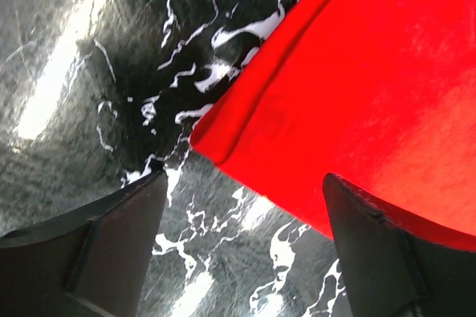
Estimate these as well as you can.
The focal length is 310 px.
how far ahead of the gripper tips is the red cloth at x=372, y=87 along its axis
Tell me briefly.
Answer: Approximately 4.1 cm.
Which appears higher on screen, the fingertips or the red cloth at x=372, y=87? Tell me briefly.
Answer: The red cloth at x=372, y=87 is higher in the image.
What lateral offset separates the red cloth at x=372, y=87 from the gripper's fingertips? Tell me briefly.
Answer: From here, 6.5 cm right.
